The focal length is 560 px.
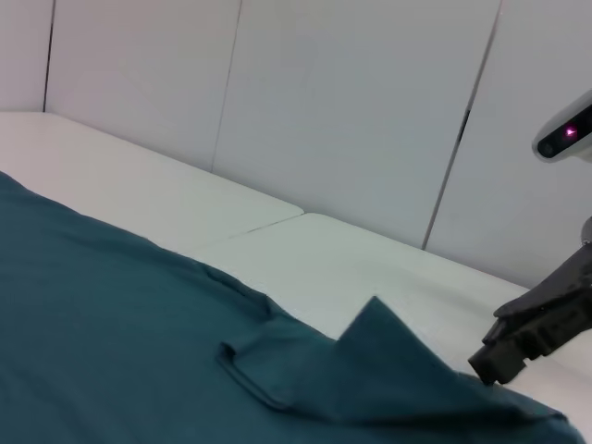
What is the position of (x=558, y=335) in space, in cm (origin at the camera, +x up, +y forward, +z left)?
(-8.1, 41.9, -19.7)

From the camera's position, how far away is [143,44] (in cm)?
97.4

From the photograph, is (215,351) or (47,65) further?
(47,65)

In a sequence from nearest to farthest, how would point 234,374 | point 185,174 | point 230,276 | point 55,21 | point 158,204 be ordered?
point 234,374 → point 230,276 → point 158,204 → point 185,174 → point 55,21

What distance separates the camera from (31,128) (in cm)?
94.8

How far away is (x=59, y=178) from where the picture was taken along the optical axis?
742 mm

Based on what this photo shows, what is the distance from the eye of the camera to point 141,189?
778mm

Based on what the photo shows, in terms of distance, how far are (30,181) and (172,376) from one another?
1.413ft

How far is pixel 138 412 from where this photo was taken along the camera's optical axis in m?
0.346

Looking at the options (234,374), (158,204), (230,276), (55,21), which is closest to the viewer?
(234,374)

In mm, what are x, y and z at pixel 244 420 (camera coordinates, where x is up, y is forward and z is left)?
(-124, 362, 29)

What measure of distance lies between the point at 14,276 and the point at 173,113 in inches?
21.78

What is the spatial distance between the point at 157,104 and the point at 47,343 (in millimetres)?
662

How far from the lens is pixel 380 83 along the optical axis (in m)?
0.803

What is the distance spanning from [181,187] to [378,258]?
31.0 cm

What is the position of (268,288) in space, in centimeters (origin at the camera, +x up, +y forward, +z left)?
(-6.3, 56.5, 2.1)

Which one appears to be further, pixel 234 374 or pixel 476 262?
pixel 476 262

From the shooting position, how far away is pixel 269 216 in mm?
793

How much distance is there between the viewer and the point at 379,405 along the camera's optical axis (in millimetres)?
406

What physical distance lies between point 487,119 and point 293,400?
1.687ft

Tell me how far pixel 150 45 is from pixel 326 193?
404mm

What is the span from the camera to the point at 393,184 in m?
0.821
